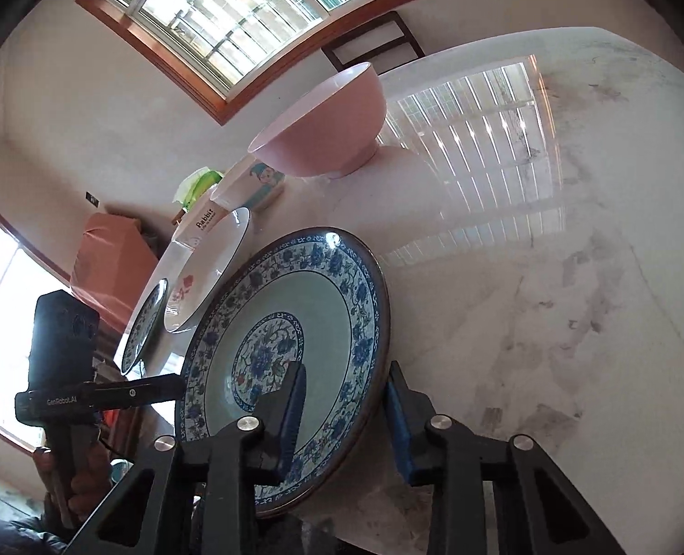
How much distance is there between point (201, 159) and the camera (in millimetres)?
1461

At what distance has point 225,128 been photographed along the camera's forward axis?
1.268 m

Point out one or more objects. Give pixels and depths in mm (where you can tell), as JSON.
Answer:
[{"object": "rose-patterned white plate", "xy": [196, 284], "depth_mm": 349}, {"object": "blue-and-white floral plate", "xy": [296, 298], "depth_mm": 191}, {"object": "chair", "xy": [370, 36]}, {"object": "pink bowl", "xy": [324, 123], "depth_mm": 194}]

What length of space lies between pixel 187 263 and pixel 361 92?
31.3 cm

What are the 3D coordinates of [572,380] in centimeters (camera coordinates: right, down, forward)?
(8.8, 3.7, 7.5)

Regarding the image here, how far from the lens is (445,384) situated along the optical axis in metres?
0.108

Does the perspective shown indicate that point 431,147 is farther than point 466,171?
Yes

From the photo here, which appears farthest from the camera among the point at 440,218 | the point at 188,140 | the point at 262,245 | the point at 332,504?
the point at 188,140

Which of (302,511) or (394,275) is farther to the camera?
(394,275)

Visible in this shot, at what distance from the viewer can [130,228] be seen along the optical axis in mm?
1905

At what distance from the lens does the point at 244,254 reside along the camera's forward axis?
0.258 metres

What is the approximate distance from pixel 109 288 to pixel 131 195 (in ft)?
2.583

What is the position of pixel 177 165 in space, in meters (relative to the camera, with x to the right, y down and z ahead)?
(-1.066, -0.748, 1.517)

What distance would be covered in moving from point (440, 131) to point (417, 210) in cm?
10.6

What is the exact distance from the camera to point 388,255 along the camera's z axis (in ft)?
0.565

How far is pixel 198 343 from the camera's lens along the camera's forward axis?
222 mm

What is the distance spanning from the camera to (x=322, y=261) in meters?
0.186

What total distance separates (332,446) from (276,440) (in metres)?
0.039
